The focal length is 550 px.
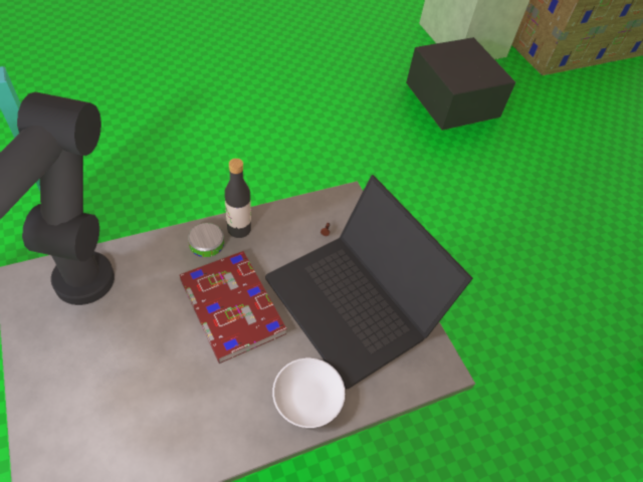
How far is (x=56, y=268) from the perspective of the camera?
122.8 cm

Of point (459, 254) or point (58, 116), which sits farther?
point (459, 254)

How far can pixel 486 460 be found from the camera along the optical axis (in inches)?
73.25

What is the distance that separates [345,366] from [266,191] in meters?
1.457

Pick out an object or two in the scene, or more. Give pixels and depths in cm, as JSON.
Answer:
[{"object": "book", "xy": [232, 306], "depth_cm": 122.0}, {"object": "can", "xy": [206, 240], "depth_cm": 131.1}, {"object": "laptop", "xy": [371, 287], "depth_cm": 129.7}, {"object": "bowl", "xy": [308, 393], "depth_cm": 113.7}]

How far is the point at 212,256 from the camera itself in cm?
132.7

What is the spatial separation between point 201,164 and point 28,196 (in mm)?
750

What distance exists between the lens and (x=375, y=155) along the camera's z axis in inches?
106.93

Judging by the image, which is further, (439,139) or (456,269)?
(439,139)

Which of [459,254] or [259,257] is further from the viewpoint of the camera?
[459,254]

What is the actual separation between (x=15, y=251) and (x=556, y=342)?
7.143 feet

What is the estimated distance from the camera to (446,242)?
7.938 feet

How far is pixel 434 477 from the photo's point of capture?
1812 mm

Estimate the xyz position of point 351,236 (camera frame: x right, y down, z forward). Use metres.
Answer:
(0.073, -0.011, 1.346)

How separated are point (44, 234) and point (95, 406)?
352 mm

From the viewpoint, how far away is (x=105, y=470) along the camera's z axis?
101.7cm

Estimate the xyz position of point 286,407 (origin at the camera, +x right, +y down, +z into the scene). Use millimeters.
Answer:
(-70, 336, 1110)

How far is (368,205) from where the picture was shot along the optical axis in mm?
1280
